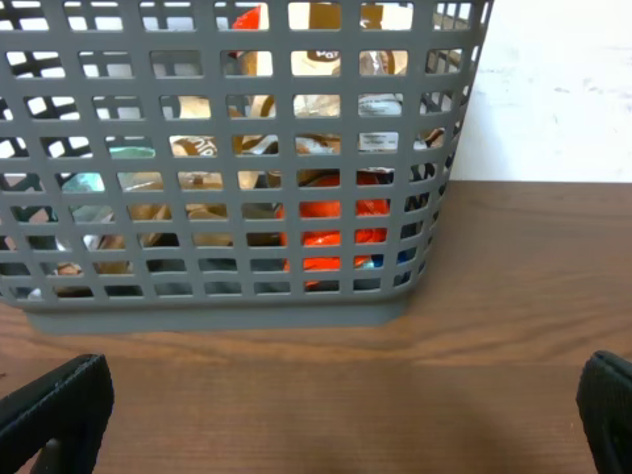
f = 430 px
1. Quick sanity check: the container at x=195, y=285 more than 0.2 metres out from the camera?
yep
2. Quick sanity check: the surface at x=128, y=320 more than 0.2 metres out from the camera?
yep
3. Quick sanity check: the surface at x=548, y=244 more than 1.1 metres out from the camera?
nope
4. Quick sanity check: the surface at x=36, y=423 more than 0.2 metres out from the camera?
nope
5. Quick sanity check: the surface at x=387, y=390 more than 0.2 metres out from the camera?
yep
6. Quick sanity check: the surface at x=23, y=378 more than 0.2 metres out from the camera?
yep
